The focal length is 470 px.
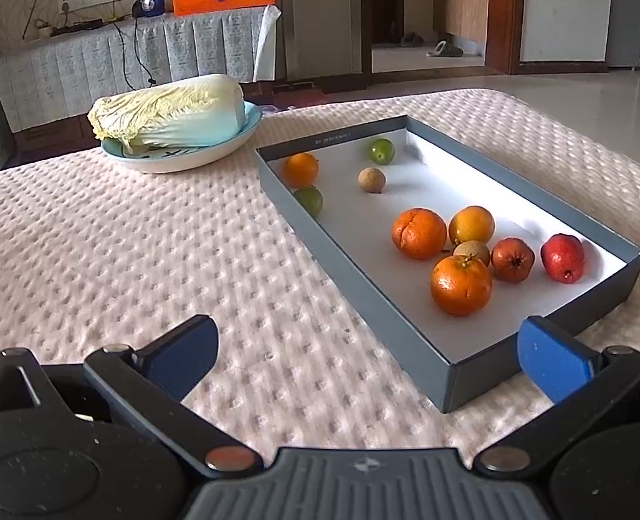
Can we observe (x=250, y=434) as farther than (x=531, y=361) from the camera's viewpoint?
Yes

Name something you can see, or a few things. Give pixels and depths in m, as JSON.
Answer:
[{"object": "plate", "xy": [184, 158], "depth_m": 0.465}, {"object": "napa cabbage", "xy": [171, 118], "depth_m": 0.495}]

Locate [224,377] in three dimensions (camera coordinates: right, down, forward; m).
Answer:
(-0.057, 0.070, 0.266)

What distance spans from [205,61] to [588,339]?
1730mm

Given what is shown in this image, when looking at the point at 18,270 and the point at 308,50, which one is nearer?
the point at 18,270

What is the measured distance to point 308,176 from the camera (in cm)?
43.6

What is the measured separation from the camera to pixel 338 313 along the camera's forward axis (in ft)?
1.00

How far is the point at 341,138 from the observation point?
46.0cm

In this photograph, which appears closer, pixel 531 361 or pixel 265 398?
pixel 531 361

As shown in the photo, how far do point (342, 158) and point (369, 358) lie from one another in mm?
251

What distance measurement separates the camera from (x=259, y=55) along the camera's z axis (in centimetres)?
168.9

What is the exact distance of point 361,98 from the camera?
7.110ft

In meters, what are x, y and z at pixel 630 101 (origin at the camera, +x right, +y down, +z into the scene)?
(1.791, -0.887, 2.150)

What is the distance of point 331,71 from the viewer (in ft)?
7.20

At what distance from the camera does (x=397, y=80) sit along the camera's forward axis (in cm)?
242.5

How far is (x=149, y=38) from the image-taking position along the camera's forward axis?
5.058 ft

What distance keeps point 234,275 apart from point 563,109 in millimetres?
2247

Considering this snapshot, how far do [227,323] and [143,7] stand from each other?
191.0 centimetres
